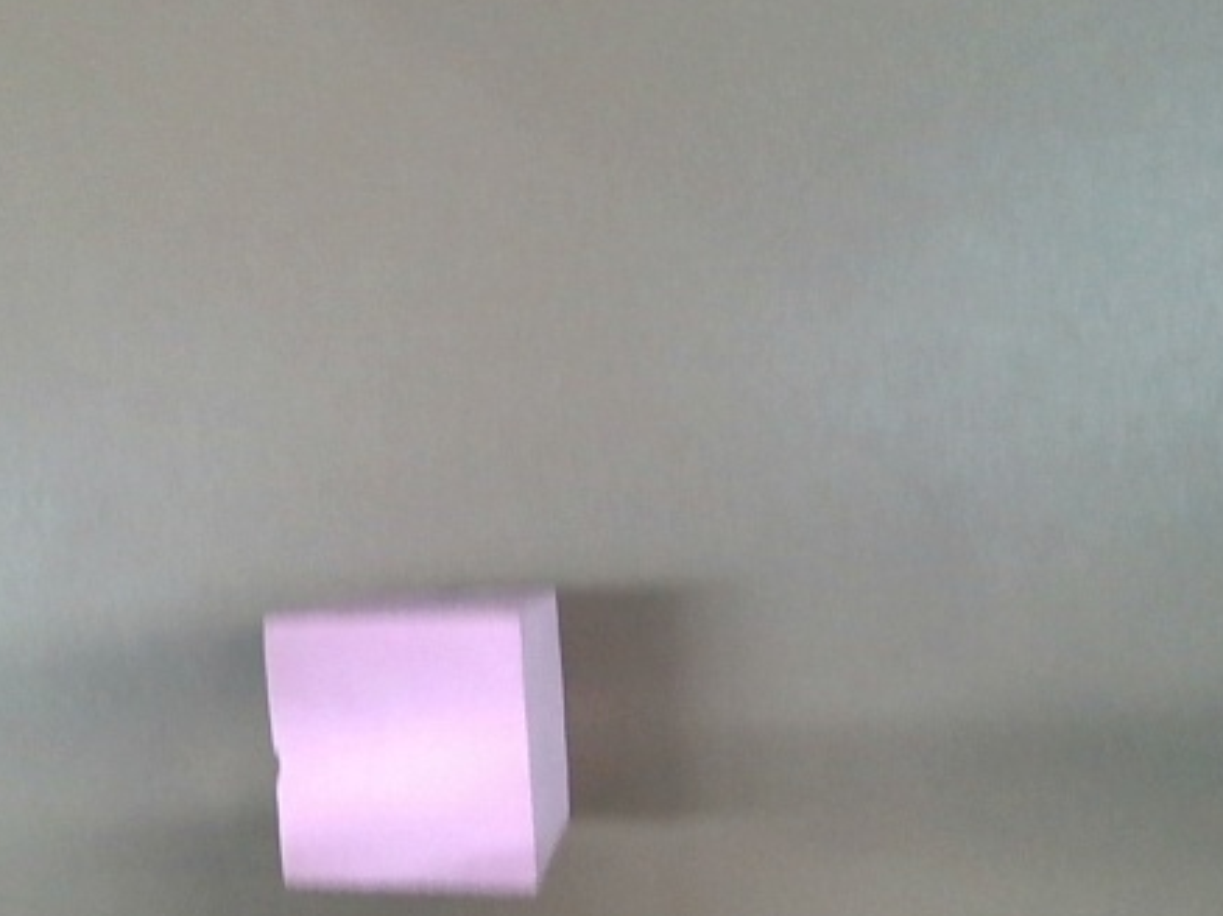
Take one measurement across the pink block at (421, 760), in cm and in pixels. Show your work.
Actual size ≈ 6.4 cm
Endpoints: (408, 603), (432, 890)
Size in the image = sqrt((432 - 408)^2 + (890 - 603)^2) = 288 px
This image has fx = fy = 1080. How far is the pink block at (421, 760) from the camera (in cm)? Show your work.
Depth = focal length * actual size / size in the image = 1080 * 6.4 / 288 = 24.0 cm
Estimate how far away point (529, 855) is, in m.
0.236
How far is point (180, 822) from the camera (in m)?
0.314
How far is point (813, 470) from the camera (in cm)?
27.2
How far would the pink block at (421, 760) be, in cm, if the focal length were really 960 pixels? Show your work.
Depth = focal length * actual size / size in the image = 960 * 6.4 / 288 = 21.3 cm
